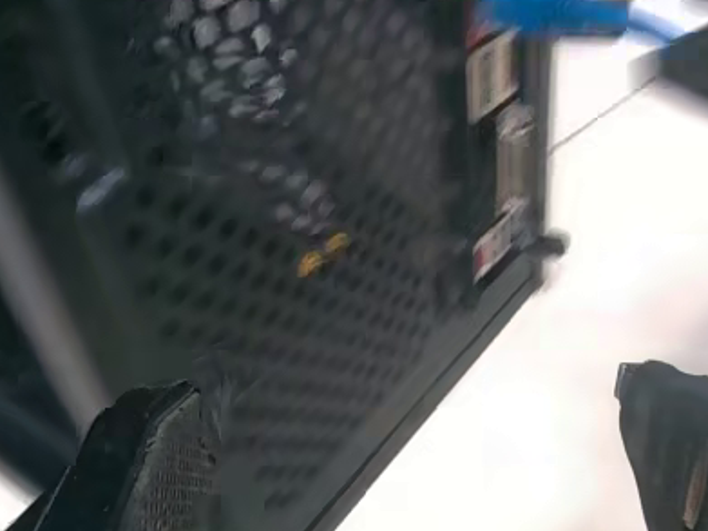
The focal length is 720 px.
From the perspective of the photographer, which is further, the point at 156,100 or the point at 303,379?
the point at 303,379

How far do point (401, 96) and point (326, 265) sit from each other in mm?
48

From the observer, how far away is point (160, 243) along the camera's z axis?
0.448ft

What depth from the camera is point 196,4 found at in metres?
0.133

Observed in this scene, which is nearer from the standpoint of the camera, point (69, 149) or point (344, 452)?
point (69, 149)

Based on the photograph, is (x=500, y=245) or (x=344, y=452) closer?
(x=344, y=452)

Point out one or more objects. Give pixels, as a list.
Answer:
- mesh vent (276, 193)

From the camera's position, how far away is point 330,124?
0.169 m

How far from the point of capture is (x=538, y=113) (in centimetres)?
25.5

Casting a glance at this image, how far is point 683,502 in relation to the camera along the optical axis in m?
0.079

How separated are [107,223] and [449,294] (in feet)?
0.443

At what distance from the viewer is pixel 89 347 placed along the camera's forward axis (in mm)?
128

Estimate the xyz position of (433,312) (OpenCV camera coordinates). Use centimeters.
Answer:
(2.6, 1.6, 23.2)

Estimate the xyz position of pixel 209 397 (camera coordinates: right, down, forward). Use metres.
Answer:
(-0.020, 0.019, 0.099)

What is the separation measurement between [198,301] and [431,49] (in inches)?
3.77

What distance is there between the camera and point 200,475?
9.1cm

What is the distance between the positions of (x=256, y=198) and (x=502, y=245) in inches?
5.10

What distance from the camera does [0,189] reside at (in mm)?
112
